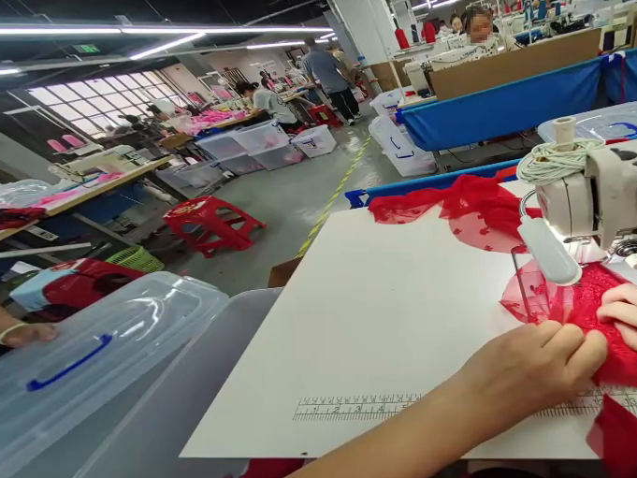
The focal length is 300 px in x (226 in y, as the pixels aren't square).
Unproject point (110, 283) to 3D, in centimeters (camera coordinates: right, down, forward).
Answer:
(-129.2, 39.0, 280.9)

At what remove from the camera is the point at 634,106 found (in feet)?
2.340

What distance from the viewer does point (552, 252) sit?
182 millimetres

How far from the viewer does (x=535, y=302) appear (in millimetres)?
279

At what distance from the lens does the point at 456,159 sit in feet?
6.334

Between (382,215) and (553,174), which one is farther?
(382,215)

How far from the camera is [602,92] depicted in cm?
111.1

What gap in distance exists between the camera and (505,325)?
29.6 cm

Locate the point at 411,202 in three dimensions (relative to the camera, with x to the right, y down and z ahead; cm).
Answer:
(18.7, -10.3, 61.0)

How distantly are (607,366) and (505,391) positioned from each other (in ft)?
0.376

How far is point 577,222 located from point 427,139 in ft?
5.187

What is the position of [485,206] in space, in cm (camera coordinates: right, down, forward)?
(29.5, -7.9, 48.2)

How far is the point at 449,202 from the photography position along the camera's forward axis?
544mm

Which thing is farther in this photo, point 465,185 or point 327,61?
point 327,61

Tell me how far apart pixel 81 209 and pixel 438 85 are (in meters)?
3.246

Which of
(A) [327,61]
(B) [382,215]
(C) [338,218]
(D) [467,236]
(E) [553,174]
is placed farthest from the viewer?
(A) [327,61]

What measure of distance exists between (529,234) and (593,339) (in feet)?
0.425

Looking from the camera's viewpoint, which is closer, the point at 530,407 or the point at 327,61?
the point at 530,407

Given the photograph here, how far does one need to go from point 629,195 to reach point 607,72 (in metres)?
1.778

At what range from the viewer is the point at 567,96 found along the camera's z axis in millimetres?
1148

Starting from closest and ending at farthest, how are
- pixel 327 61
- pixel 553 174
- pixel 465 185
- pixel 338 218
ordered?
pixel 553 174 → pixel 465 185 → pixel 338 218 → pixel 327 61

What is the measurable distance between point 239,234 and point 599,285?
8.160ft

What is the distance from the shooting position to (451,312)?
1.151 ft
